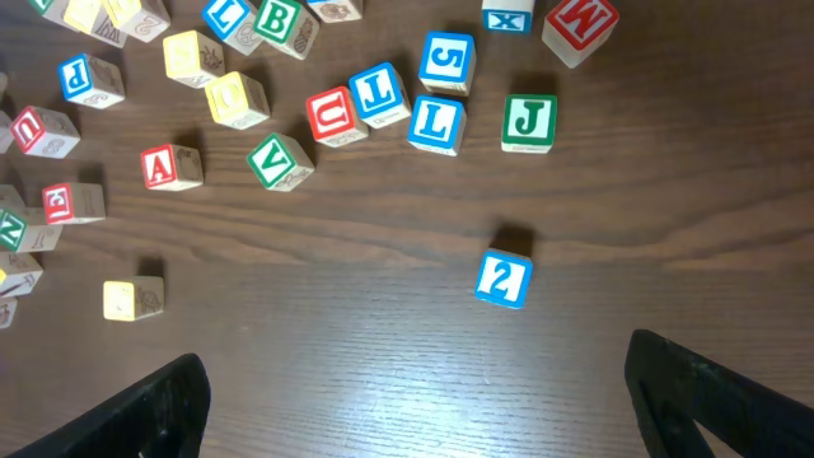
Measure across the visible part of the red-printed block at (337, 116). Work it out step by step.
Physical size ≈ 3.2 cm
Endpoints: (310, 126), (353, 111)
Size in the image = √((353 − 310)² + (126 − 111)²) = 46 px
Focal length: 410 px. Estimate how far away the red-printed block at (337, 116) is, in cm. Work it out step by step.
Depth = focal length × physical size / size in the image = 410 × 3.2 / 46 = 28.5 cm
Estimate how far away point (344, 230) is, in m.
0.31
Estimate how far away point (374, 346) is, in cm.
30.4
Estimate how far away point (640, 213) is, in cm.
25.8
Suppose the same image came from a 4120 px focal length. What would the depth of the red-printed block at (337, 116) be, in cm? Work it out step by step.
Depth = focal length × physical size / size in the image = 4120 × 3.2 / 46 = 286.6 cm
